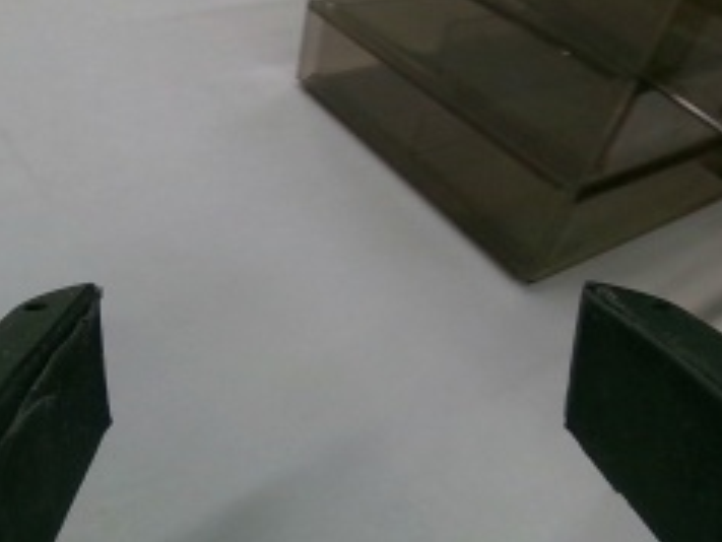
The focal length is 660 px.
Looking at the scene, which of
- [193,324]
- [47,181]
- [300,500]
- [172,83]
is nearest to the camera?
[300,500]

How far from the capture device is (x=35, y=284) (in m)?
0.166

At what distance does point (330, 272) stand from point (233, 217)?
3.6 cm

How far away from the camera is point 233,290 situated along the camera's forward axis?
7.16 inches

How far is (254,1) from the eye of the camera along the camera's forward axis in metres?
0.320

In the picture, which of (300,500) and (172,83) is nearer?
(300,500)

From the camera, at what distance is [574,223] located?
0.654 ft

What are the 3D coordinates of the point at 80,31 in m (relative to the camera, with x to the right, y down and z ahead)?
(-0.118, -0.100, 0.265)

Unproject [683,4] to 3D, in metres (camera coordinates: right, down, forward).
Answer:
(0.073, -0.062, 0.164)

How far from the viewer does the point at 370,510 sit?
0.478ft

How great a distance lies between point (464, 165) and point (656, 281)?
75mm

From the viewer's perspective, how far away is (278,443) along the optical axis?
0.152 metres

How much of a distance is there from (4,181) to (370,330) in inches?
4.74

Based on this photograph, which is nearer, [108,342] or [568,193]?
[108,342]

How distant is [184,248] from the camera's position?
19.0 cm

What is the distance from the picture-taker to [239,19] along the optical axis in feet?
0.992

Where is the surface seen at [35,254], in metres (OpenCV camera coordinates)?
(-0.091, -0.005, 0.174)

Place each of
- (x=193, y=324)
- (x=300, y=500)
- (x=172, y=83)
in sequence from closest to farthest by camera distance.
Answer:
(x=300, y=500)
(x=193, y=324)
(x=172, y=83)

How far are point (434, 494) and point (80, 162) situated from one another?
0.147 metres

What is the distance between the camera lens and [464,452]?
6.41 inches

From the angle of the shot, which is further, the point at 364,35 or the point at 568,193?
the point at 364,35

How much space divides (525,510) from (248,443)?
65 millimetres

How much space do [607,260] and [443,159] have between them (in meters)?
0.065
